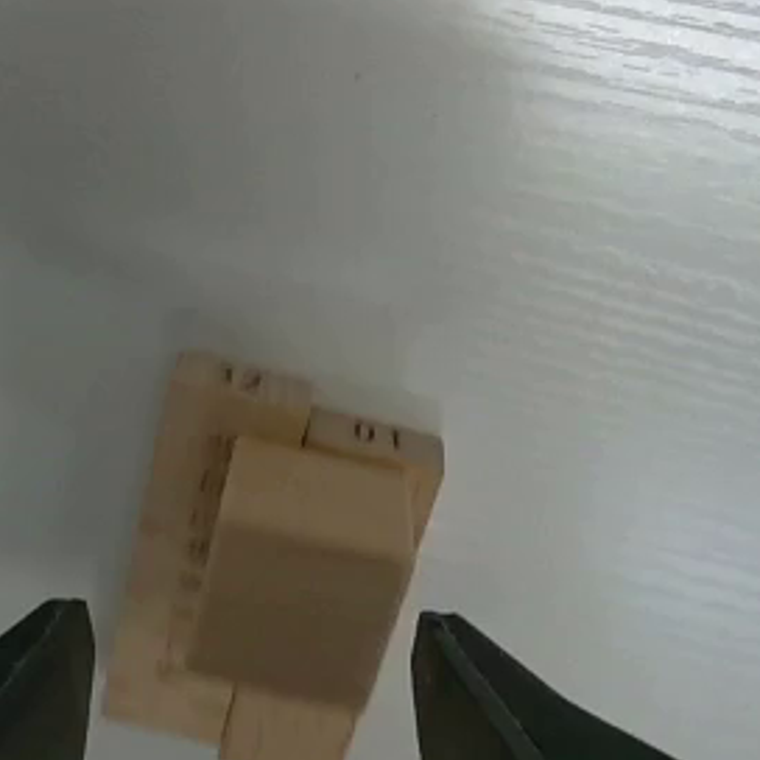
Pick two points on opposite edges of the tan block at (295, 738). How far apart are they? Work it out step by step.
Actual span ≈ 2.4 cm
Endpoints: (227, 721), (346, 751)
Span in the image = √((346 − 227)² + (751 − 721)²) = 123 px
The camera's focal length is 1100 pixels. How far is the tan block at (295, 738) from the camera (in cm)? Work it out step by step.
Depth = focal length × actual span / span in the image = 1100 × 2.4 / 123 = 21.5 cm
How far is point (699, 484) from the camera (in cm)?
19.6
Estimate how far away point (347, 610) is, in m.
0.163
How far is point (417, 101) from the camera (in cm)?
17.2
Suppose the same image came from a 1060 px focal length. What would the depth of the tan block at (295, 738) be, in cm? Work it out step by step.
Depth = focal length × actual span / span in the image = 1060 × 2.4 / 123 = 20.7 cm
